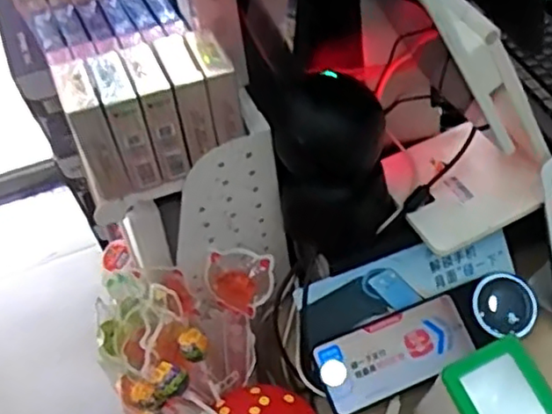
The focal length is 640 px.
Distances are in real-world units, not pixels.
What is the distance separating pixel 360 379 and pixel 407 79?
29.1 centimetres

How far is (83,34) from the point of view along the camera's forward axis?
601 mm

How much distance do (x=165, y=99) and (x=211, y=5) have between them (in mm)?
90

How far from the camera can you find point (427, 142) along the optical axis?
2.219 ft

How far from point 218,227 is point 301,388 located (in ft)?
0.622

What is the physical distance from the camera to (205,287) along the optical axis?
2.179 feet

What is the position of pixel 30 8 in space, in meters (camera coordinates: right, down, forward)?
(-0.219, -0.179, 0.641)

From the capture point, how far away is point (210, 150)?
0.551 metres

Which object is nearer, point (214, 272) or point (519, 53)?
point (214, 272)

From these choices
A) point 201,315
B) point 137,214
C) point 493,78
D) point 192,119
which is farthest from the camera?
point 201,315

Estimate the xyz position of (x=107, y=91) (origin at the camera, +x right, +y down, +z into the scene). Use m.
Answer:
(-0.119, -0.083, 0.499)

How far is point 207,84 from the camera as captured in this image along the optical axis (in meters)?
0.505

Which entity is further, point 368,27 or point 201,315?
point 201,315

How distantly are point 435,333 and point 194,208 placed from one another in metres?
0.259

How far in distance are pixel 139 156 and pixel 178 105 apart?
5.4cm

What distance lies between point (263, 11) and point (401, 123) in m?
0.203

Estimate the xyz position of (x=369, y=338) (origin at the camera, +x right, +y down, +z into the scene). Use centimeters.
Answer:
(9.1, 12.8, 61.1)

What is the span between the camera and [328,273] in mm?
624

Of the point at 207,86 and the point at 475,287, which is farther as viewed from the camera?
the point at 475,287

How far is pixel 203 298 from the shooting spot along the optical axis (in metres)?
0.672

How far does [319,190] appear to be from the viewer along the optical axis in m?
0.573

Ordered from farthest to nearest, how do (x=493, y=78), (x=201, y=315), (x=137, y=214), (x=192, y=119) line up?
(x=201, y=315), (x=137, y=214), (x=192, y=119), (x=493, y=78)

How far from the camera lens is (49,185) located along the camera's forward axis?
207.7cm
